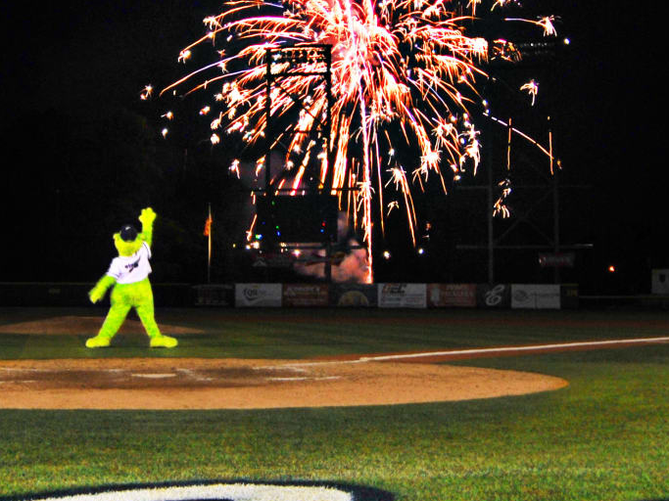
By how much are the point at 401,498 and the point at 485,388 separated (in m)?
5.58

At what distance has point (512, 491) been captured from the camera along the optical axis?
4.19m

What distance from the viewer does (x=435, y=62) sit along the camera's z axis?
2824 cm

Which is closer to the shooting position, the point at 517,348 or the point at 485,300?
the point at 517,348

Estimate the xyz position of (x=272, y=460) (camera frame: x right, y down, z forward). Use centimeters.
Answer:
(-33, 113, 508)

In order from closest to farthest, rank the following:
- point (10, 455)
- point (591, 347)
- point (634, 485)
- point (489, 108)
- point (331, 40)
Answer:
point (634, 485) → point (10, 455) → point (591, 347) → point (331, 40) → point (489, 108)

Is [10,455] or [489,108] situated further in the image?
[489,108]

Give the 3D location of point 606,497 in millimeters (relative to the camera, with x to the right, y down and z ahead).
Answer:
(1192, 1082, 4021)

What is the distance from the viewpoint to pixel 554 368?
1214cm

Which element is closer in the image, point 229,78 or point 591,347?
point 591,347

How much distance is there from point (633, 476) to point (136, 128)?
4668 centimetres

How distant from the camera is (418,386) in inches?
389

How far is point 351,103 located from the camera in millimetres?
28664

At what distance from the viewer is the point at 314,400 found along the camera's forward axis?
8.34 meters

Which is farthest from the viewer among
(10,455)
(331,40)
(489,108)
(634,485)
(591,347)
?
(489,108)

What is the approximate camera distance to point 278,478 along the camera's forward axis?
455 centimetres

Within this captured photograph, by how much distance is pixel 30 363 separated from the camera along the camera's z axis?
42.2 feet

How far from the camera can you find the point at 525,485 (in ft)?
14.2

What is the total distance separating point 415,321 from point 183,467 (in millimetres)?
23931

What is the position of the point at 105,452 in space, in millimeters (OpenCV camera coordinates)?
(-1278, 1135, 5371)

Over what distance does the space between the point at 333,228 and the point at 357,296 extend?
1051 cm

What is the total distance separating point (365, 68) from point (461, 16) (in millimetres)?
3256

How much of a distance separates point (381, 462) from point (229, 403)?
330 cm
